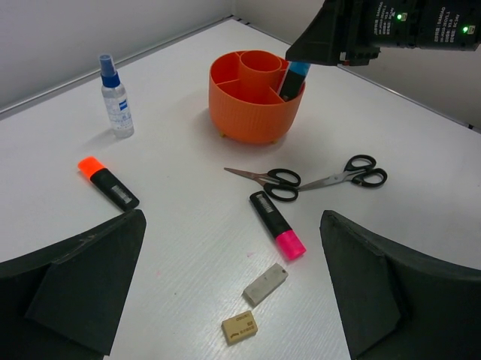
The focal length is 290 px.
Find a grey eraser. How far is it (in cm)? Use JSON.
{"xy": [265, 283], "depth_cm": 33.4}
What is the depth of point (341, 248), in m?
0.12
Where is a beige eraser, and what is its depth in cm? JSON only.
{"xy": [240, 327], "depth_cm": 30.1}
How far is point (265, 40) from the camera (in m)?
0.72
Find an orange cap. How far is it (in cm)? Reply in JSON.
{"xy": [91, 166], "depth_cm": 39.8}
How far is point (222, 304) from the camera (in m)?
0.32
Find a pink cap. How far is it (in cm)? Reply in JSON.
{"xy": [290, 244], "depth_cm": 36.3}
